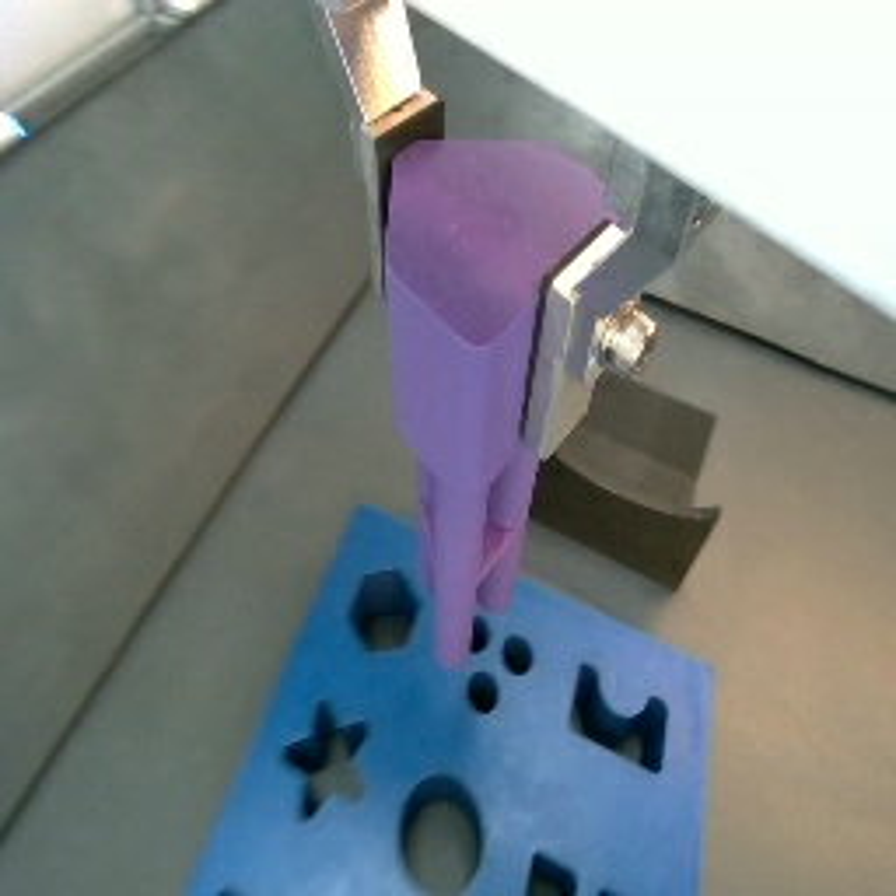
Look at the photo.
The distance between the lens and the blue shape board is 29.1 cm.
